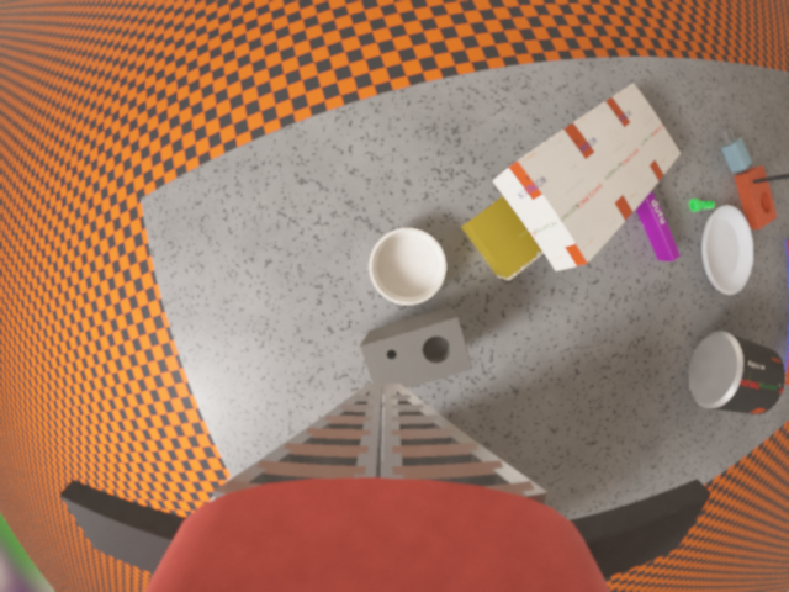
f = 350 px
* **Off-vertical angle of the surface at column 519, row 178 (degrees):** 17
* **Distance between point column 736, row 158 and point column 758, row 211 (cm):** 6.4
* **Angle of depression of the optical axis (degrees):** 83
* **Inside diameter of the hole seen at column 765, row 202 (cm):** 2.4
